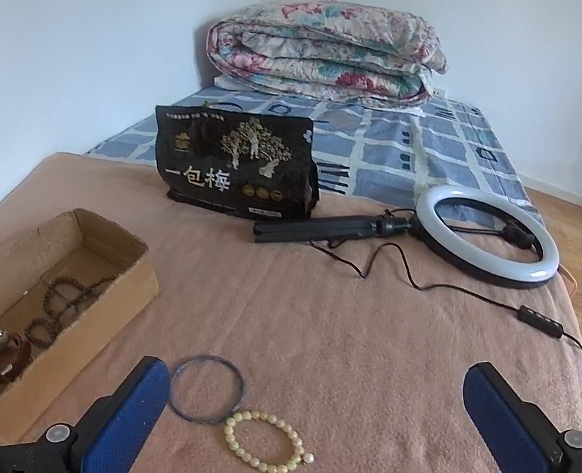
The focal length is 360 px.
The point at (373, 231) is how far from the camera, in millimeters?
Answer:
468 mm.
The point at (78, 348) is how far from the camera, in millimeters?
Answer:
272 mm.
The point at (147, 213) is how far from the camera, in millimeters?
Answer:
500 mm.
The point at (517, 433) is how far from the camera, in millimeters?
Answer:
64 mm.
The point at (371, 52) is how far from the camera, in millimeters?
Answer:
929 mm.
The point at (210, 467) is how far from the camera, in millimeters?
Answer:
229 mm.
